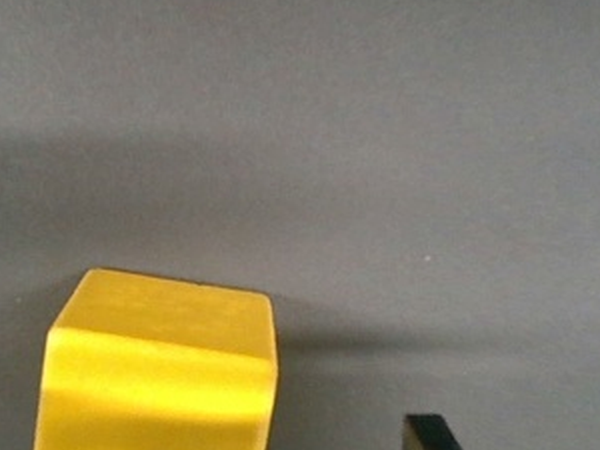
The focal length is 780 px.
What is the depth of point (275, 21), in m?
0.20
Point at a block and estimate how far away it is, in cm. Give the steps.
Location: (159, 375)
Edges: (40, 400), (267, 435)
Apparent size = sqrt((267 - 40)^2 + (435 - 400)^2) = 230 px
Actual size ≈ 4.7 cm
Depth = focal length * actual size / apparent size = 780 * 4.7 / 230 = 15.9 cm
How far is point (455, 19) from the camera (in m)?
0.20
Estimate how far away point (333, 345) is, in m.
0.21
